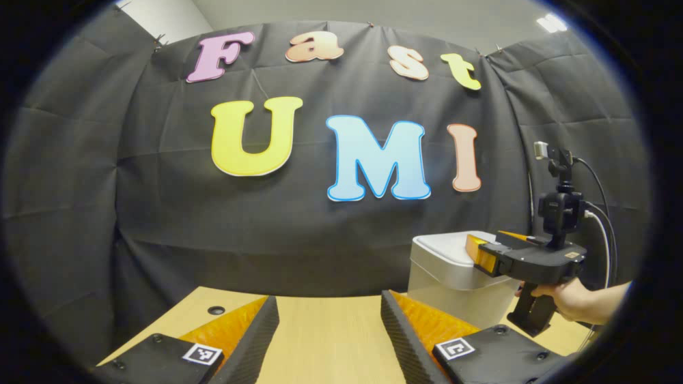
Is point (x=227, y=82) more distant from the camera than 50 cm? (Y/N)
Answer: Y
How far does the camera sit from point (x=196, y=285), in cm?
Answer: Its depth is about 65.2 cm.
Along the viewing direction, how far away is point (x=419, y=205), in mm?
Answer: Approximately 766 mm.
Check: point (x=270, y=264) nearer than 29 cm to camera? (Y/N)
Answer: N
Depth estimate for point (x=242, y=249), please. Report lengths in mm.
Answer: Roughly 669 mm from the viewpoint.
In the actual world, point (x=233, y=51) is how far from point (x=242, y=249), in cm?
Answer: I get 99.5 cm.
